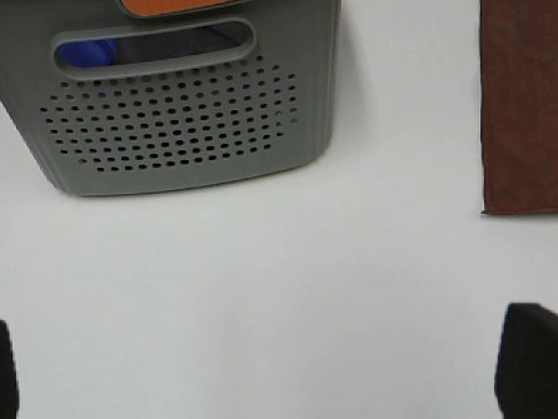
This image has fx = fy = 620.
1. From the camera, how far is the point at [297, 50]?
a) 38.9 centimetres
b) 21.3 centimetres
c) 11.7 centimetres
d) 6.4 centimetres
a)
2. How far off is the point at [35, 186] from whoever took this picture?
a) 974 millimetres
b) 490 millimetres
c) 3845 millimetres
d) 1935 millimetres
b)
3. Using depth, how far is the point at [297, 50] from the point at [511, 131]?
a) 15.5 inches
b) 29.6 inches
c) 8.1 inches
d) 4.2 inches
c)
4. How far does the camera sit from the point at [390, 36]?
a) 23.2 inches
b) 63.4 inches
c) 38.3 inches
a)
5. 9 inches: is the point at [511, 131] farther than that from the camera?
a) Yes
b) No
a)
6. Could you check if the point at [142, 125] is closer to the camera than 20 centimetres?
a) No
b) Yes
a)
